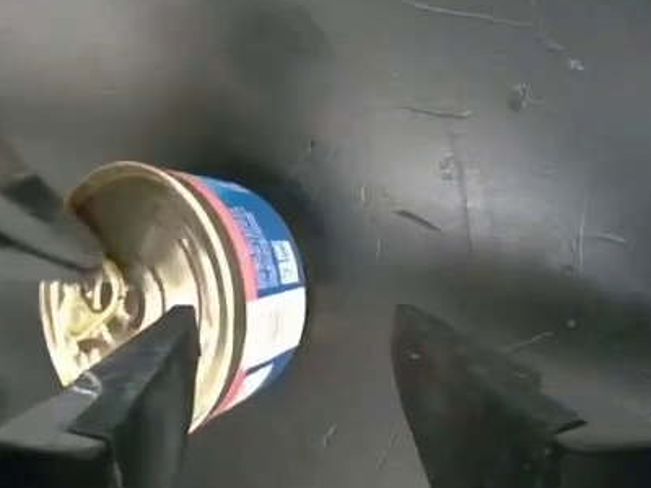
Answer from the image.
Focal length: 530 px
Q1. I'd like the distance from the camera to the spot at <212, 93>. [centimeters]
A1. 19.0 centimeters

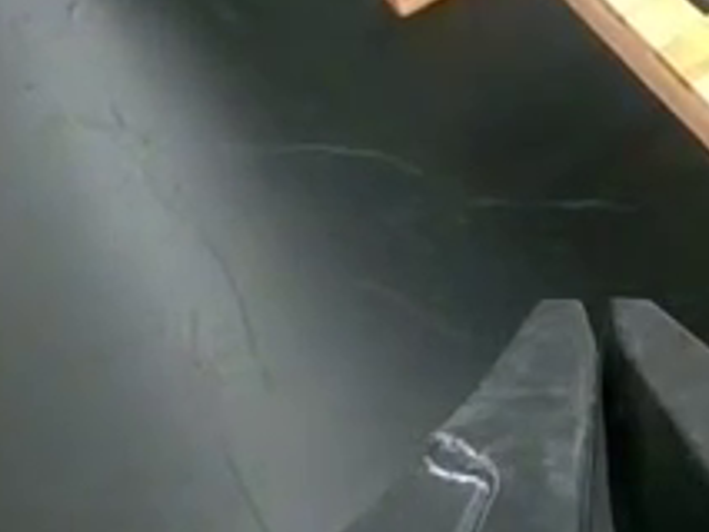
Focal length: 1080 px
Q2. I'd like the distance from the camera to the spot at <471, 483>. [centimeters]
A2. 6.9 centimeters

